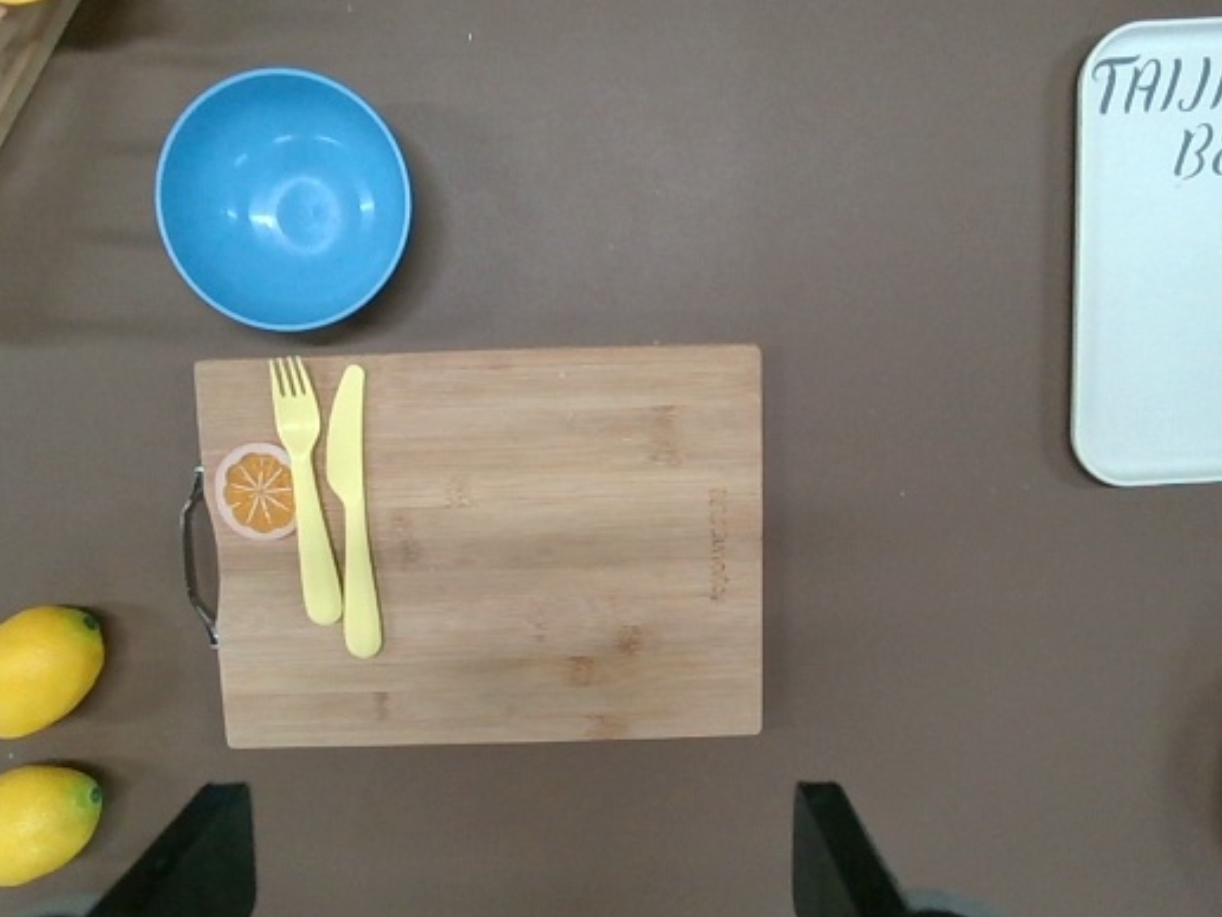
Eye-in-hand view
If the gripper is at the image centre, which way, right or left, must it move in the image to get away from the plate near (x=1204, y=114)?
left
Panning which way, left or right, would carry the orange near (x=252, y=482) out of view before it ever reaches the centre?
right
